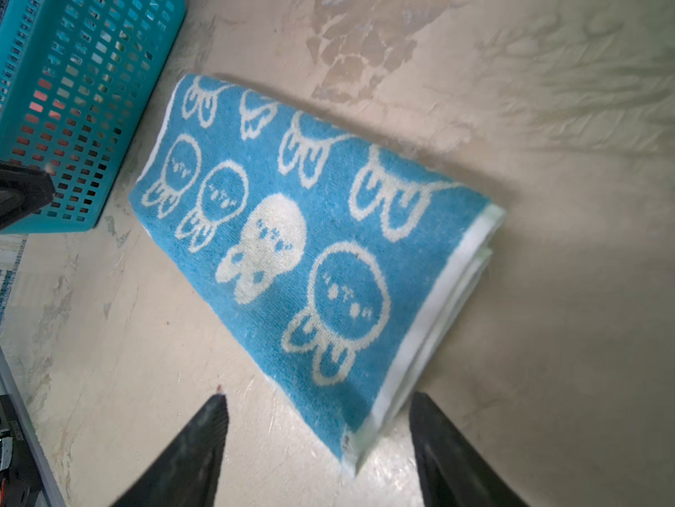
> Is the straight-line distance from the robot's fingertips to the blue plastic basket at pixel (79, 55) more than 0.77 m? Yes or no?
No.
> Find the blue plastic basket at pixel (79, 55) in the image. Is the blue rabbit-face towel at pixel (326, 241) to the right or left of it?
right
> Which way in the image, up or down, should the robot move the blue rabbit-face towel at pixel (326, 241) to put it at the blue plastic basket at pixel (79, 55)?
up
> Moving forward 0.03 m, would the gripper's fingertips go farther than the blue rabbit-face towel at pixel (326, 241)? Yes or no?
No.
